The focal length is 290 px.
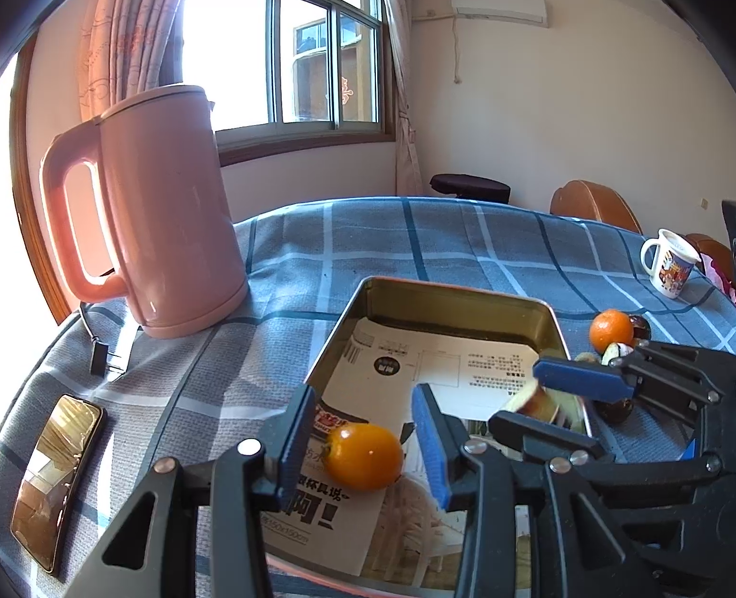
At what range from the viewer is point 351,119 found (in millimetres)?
1784

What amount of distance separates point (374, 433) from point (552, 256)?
370mm

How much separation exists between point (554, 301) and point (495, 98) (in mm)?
2382

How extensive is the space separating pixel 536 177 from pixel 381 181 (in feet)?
4.234

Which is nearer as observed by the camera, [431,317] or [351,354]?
[351,354]

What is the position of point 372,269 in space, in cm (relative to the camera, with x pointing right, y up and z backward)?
(0.5, 3.3, -32.2)

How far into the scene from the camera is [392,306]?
0.237 metres

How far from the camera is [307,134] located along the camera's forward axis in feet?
4.375

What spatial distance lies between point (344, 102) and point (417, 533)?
211.9cm

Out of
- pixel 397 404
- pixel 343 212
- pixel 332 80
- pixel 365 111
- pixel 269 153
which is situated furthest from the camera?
pixel 365 111

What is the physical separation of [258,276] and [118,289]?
164mm

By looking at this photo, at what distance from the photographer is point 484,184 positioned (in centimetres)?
187.1

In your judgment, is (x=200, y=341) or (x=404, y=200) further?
(x=404, y=200)

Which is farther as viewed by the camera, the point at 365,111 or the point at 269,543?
the point at 365,111

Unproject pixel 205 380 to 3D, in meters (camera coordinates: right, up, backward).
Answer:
(-0.121, -0.059, -0.186)

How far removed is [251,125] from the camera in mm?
1035

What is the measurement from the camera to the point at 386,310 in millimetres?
241

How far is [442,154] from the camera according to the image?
88.31 inches

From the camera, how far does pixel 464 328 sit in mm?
232

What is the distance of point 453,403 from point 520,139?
2484mm

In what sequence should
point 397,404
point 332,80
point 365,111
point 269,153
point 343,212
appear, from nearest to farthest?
point 397,404
point 343,212
point 269,153
point 332,80
point 365,111

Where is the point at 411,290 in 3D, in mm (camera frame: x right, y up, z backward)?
(33, 6, -224)

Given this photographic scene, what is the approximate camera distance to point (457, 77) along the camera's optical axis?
182.3cm
